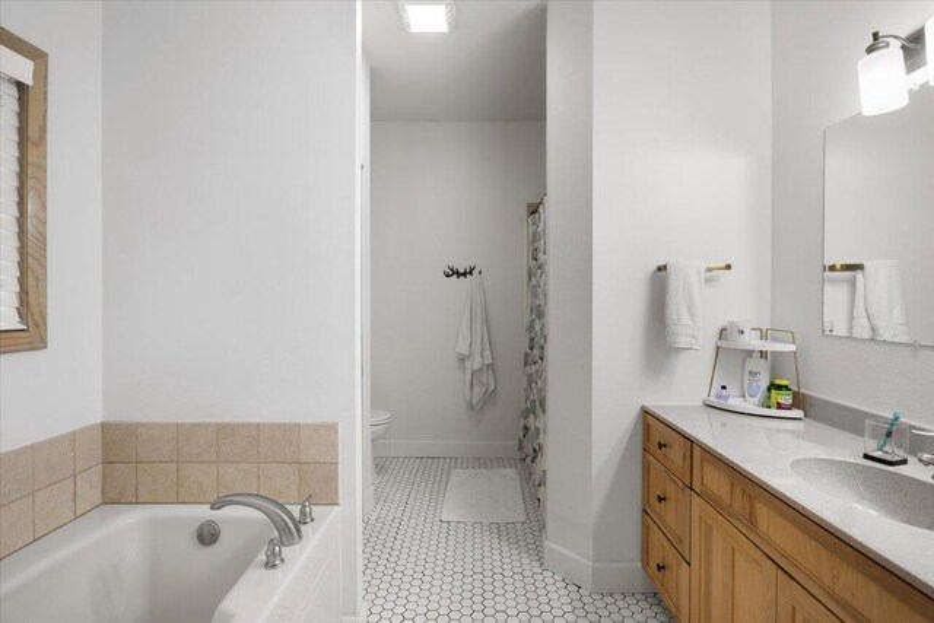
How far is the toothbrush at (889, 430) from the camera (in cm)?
130.9
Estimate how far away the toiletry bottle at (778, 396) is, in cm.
186.4
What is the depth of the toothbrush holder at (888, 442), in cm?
130.3
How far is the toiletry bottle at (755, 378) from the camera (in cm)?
195.0
